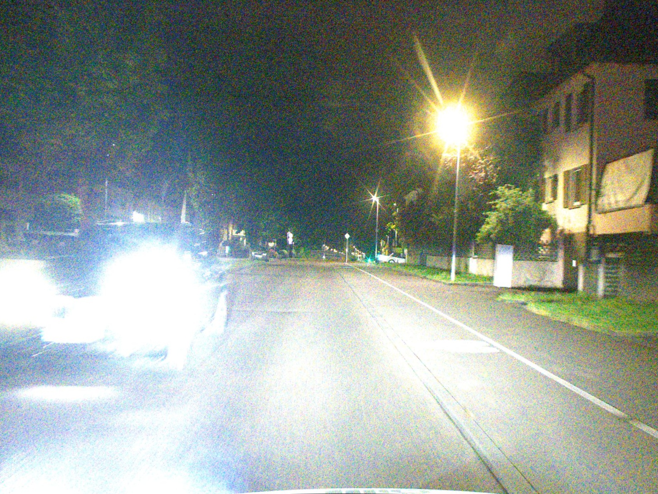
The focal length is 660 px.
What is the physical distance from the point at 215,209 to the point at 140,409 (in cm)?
2742

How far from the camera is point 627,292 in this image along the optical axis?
16.4 meters

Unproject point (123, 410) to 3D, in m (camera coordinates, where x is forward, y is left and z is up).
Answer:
(6.22, 1.91, -1.44)

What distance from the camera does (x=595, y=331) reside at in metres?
11.8

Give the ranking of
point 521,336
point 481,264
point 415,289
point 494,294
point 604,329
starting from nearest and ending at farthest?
point 521,336, point 604,329, point 494,294, point 415,289, point 481,264

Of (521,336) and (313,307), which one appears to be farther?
(313,307)

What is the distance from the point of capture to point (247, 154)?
179 ft

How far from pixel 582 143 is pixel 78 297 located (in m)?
21.7

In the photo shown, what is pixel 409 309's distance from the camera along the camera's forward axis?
15.6m

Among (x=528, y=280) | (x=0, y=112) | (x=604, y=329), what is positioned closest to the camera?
(x=604, y=329)

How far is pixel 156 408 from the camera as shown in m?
6.30

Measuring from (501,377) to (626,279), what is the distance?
411 inches

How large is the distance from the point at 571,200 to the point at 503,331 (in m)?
15.6

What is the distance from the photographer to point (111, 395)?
6807mm

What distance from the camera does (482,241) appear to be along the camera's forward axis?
92.1ft

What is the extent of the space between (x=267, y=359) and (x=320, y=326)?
3.73 metres

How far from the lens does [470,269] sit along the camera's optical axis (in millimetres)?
33528

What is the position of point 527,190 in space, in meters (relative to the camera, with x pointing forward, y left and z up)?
(29.05, -8.72, 2.37)

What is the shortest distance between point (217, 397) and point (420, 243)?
44.4 m

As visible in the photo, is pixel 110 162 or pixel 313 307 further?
pixel 313 307

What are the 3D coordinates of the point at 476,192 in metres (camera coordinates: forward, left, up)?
(34.48, -7.72, 2.71)

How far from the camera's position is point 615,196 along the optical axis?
72.1 ft

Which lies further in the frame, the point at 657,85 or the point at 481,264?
the point at 481,264
